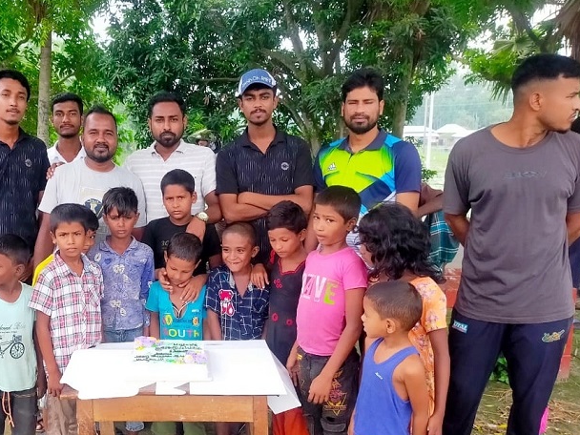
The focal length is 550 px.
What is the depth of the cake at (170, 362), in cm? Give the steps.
Edges: (132, 359), (208, 360)
Physical size ≈ 30.0 cm
Size in pixels = sqrt((208 - 132)^2 + (360 - 359)^2) = 76 px
Distance = focal length * physical size / size in pixels = 550 * 30.0 / 76 = 217.1 cm
